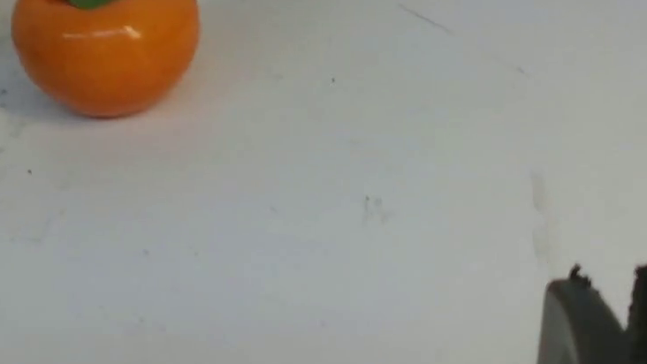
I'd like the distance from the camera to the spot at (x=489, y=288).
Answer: 28.6cm
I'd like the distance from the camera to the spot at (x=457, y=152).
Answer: 34.2cm
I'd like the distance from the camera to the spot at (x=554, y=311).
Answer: 10.3cm
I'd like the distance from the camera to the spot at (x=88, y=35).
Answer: 32.3cm
